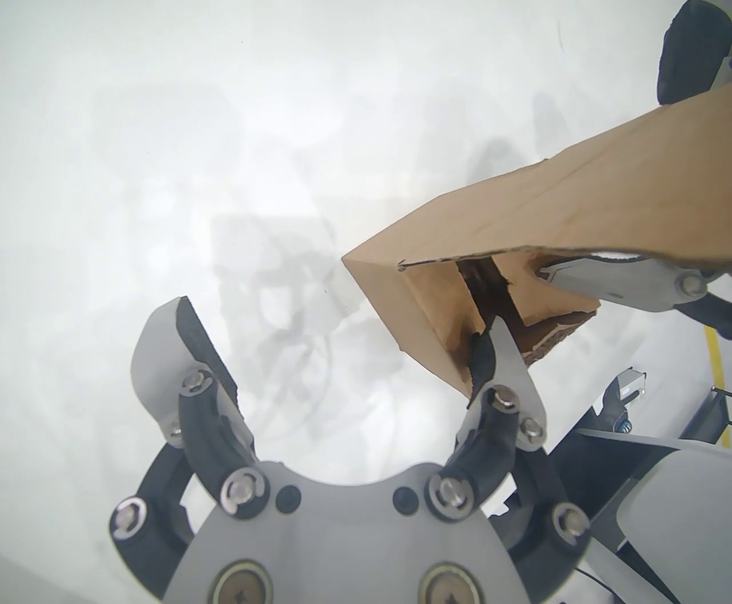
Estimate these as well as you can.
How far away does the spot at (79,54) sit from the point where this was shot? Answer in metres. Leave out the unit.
0.115
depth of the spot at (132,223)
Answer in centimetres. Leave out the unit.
13.8
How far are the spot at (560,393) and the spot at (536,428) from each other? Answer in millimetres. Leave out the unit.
233
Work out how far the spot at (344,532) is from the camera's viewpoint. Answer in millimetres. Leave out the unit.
53
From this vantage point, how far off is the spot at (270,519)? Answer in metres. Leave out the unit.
0.054
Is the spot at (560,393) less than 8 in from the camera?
no
